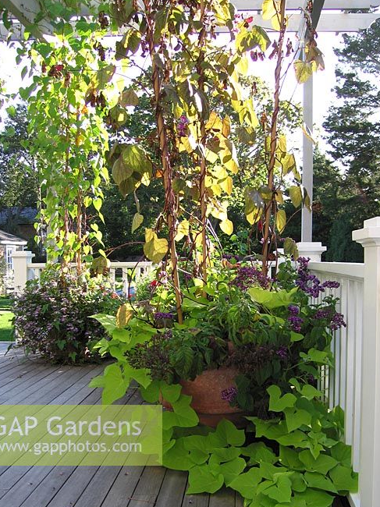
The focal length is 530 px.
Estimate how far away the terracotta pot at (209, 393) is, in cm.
221.5
